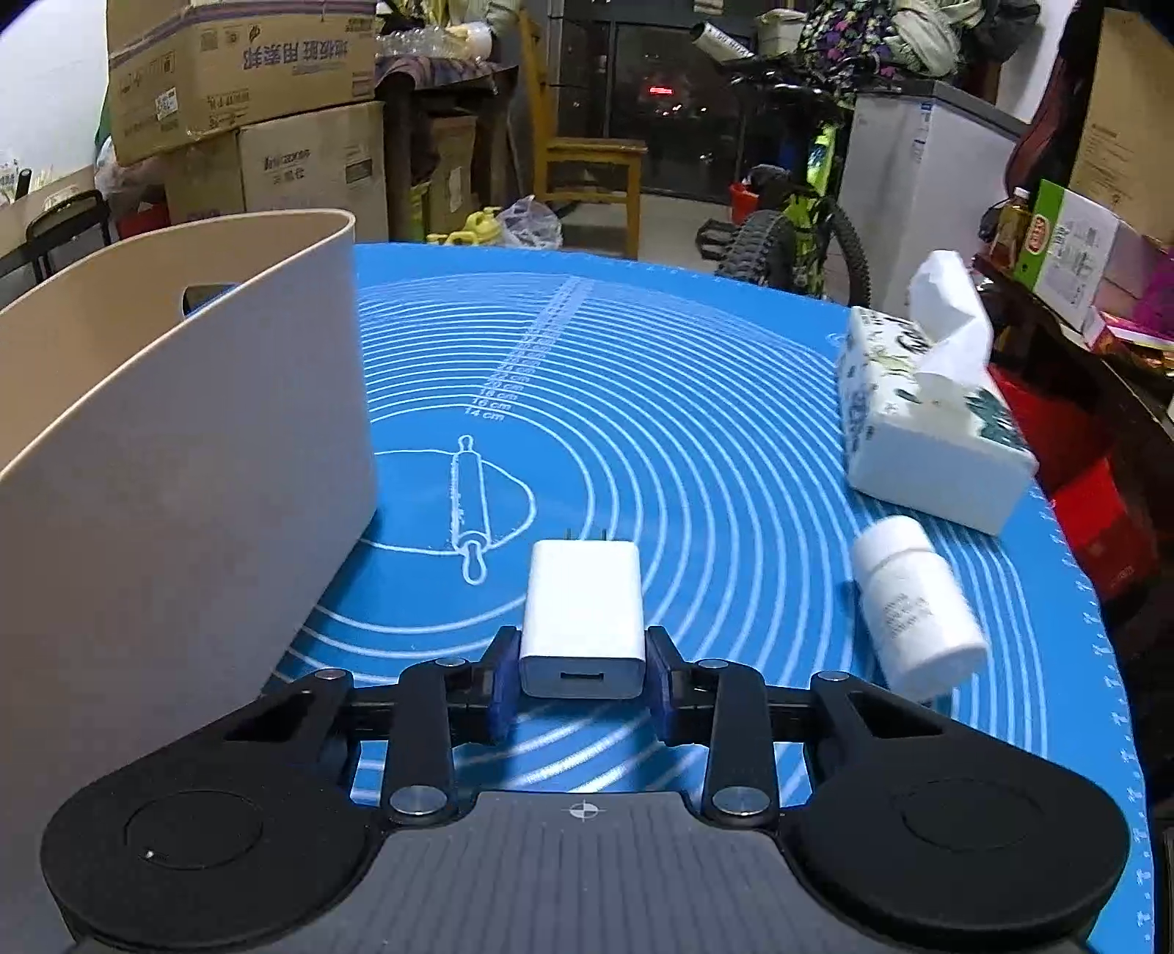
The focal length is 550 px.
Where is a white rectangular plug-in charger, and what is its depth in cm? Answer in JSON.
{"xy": [584, 613], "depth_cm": 13.4}
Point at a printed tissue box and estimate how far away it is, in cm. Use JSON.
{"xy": [925, 434], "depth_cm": 20.7}
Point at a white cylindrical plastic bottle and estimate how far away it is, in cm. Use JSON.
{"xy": [914, 599], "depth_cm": 15.4}
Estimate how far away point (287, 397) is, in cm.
12.8
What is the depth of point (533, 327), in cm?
35.1
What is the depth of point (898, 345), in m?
0.250
